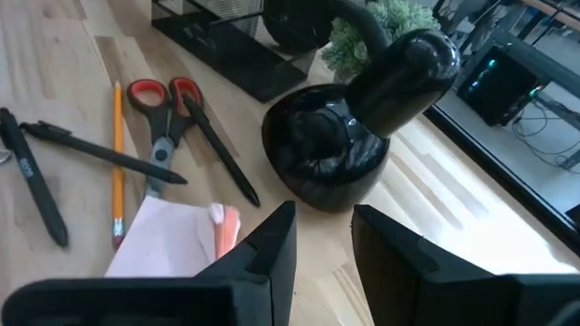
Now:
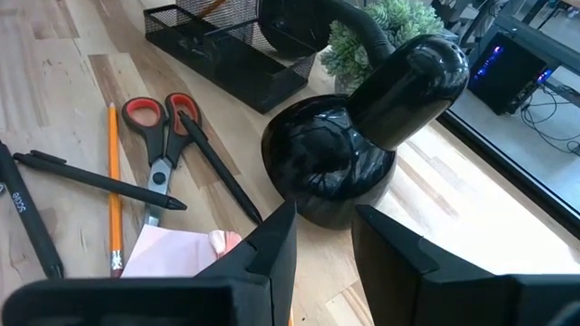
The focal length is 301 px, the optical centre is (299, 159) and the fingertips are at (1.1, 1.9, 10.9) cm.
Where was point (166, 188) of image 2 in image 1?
[167, 164]
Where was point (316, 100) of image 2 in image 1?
[316, 89]
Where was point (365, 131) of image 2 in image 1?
[361, 118]
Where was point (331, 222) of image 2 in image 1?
[325, 204]
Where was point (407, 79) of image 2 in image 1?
[403, 70]
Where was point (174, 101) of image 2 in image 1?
[178, 85]
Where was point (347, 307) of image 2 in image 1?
[338, 288]
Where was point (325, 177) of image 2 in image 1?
[320, 163]
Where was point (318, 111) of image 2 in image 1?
[317, 99]
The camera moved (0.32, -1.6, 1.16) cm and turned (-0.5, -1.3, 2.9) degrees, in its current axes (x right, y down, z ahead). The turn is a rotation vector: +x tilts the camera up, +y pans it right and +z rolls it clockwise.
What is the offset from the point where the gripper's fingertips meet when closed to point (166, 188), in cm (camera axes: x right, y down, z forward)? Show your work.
Match in image 1: (167, 164)
Lens distortion: small
Without the rotation = (167, 164) rotated by (0.5, 1.3, -2.9) degrees = (175, 168)
Parallax in y = 168 - 188 = -20 px
Pixels from centre = 168 - 159 = 9 px
Depth = (focal length * move down - pixels from centre * move ahead) / parallax = (301 * (-1.6) - 9 * 1.16) / (-20) = (-481.6 - 10.44) / (-20) = -492.04 / (-20) = 24.6 cm
Right of the camera = (x - centre x) * depth / focal length = (166 - 299) * 24.6 / 301 = -10.9 cm
Down from the camera = (y - centre y) * depth / focal length = (188 - 159) * 24.6 / 301 = 2.4 cm
From the fingertips = (right, down, depth) - fingertips = (-10.9, 2.4, 24.6) - (1.1, 1.9, 10.9) = (-12.0, 0.5, 13.7) cm
Between the fingers? no
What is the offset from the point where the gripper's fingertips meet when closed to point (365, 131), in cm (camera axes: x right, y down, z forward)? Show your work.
Match in image 1: (361, 118)
Lens distortion: small
Without the rotation = (361, 118) rotated by (0.5, 1.3, -2.9) degrees = (366, 112)
Parallax in y = 112 - 131 = -19 px
Pixels from centre = 112 - 159 = -47 px
Depth = (focal length * move down - pixels from centre * move ahead) / parallax = (301 * (-1.6) - (-47) * 1.16) / (-19) = (-481.6 - (-54.52)) / (-19) = -427.08 / (-19) = 22.5 cm
Right of the camera = (x - centre x) * depth / focal length = (365 - 299) * 22.5 / 301 = 4.9 cm
Down from the camera = (y - centre y) * depth / focal length = (131 - 159) * 22.5 / 301 = -2.1 cm
From the fingertips = (right, down, depth) - fingertips = (4.9, -2.1, 22.5) - (1.1, 1.9, 10.9) = (3.8, -4.0, 11.6) cm
Between the fingers? no
